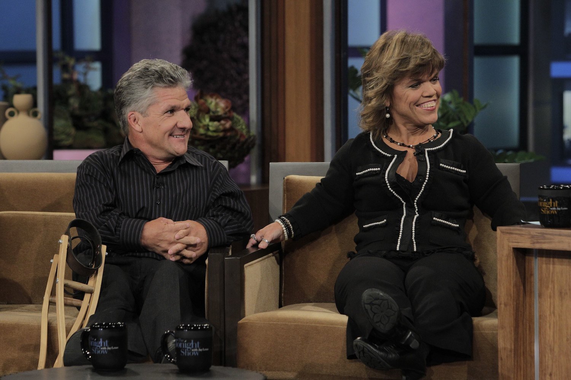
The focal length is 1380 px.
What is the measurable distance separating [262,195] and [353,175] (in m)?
2.40

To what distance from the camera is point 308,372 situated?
14.7 feet

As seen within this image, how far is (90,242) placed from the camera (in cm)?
453

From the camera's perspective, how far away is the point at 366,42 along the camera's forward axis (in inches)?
403

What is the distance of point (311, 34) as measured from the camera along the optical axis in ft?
30.3

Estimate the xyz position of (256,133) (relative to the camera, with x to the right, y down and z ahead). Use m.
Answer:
(-0.20, -0.38, 9.44)

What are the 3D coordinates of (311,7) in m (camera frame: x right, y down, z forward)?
(0.17, -1.23, 9.25)

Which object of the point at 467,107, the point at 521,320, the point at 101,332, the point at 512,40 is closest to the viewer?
the point at 101,332

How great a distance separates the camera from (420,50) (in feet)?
16.7

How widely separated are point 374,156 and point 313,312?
805 mm

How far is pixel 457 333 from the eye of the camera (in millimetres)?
4180

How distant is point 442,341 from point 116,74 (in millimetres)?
5951

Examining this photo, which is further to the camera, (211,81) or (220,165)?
(211,81)

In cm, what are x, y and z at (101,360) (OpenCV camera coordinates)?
(-44, 41, 334)

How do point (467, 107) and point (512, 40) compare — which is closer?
point (467, 107)

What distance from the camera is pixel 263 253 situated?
17.0 ft

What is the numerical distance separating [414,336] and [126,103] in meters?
1.81

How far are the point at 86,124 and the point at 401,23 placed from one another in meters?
2.65

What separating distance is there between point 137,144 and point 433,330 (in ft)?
5.37

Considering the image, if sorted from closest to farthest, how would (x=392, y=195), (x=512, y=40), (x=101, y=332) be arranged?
(x=101, y=332) < (x=392, y=195) < (x=512, y=40)

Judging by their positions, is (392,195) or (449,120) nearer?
(392,195)

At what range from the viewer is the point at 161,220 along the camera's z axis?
492 centimetres

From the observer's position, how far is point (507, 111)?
1264cm
